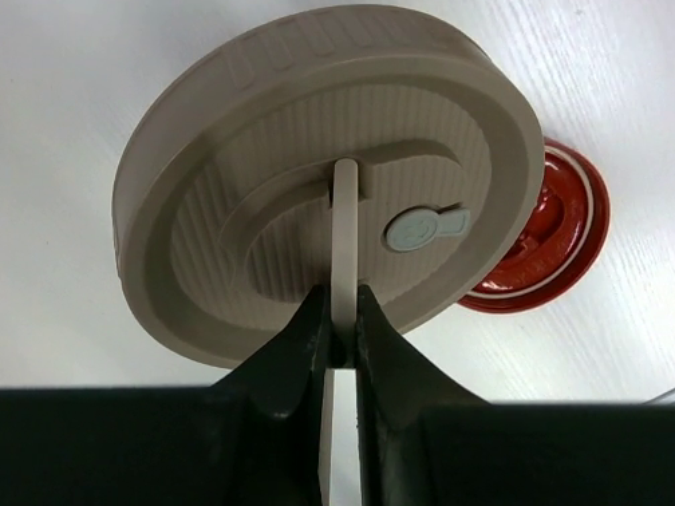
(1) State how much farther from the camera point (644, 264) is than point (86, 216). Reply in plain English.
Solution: Roughly 5.0 cm.
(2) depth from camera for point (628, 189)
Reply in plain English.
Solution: It's roughly 33.1 cm from the lens.
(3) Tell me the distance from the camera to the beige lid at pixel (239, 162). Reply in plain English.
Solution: Approximately 11.1 cm.
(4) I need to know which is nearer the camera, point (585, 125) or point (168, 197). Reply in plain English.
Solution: Point (168, 197), by the look of it.
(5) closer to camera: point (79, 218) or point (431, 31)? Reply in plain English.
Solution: Point (431, 31) is closer to the camera.
